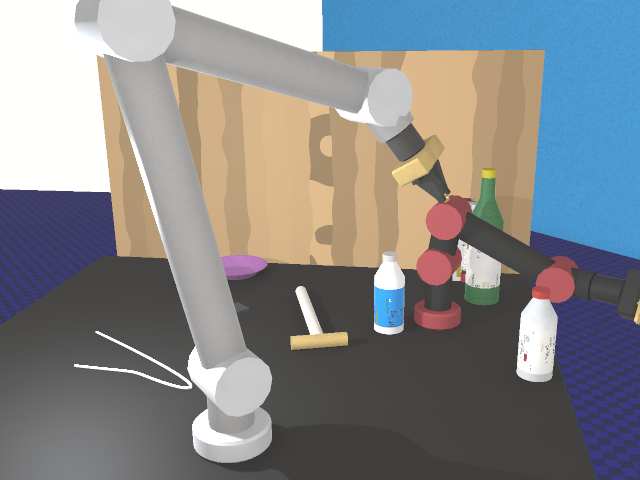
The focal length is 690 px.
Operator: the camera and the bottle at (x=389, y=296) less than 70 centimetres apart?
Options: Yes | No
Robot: No
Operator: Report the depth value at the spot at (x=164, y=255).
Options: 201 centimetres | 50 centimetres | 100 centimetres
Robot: 201 centimetres
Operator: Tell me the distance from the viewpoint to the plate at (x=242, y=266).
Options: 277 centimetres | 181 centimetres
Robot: 181 centimetres
